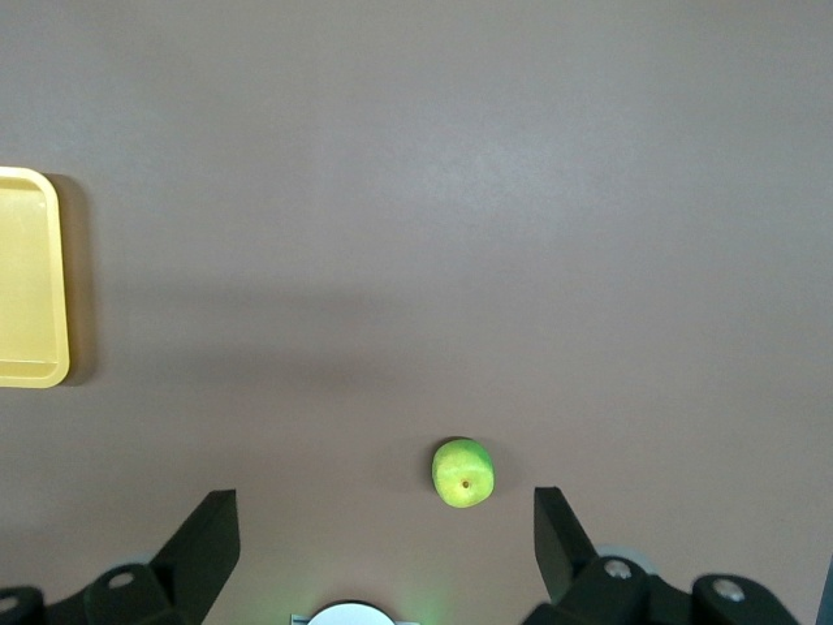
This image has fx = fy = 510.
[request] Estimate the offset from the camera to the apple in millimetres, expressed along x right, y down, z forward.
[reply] 54, 190, 611
